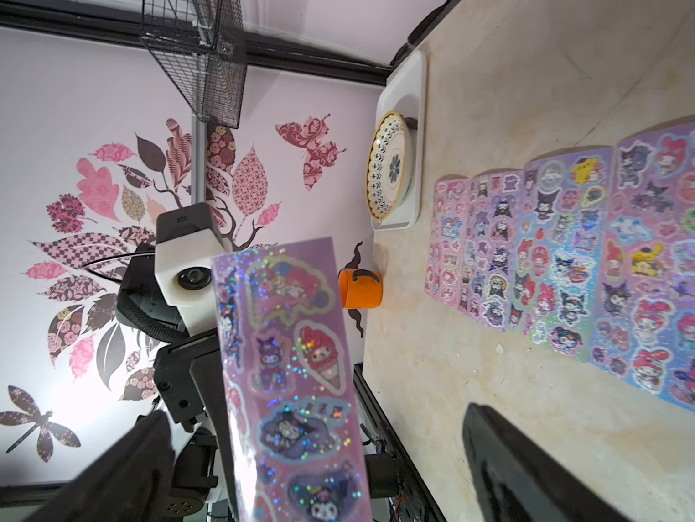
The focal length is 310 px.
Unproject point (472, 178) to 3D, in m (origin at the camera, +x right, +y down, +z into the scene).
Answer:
(0.166, -0.104, 0.428)

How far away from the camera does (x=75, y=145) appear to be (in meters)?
0.621

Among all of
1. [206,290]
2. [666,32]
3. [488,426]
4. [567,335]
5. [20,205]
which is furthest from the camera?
[20,205]

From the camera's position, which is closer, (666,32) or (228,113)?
(666,32)

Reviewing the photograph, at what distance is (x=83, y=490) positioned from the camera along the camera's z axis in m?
0.062

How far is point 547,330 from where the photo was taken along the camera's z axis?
31.2 centimetres

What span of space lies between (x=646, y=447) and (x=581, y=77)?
279 mm

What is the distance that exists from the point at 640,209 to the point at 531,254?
9.7cm

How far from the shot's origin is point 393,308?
0.655 meters

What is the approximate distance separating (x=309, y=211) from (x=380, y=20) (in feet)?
1.356

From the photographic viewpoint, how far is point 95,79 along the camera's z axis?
61.3cm

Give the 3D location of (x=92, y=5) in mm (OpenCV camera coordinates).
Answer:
(-537, -500, 577)

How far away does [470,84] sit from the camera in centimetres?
43.5

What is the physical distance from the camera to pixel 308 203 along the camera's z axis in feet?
2.594

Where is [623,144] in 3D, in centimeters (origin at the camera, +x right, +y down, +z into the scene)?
(21.3, -8.5, 25.6)

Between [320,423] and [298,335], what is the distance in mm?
28

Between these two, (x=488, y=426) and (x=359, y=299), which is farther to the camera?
(x=359, y=299)

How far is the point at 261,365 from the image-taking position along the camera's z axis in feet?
0.339

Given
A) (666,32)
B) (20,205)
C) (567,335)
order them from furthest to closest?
(20,205) > (567,335) > (666,32)

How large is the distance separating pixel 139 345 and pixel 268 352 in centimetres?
80.7

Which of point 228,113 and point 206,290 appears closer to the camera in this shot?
point 206,290

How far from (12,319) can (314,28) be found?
3.010ft

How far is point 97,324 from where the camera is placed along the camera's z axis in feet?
2.255
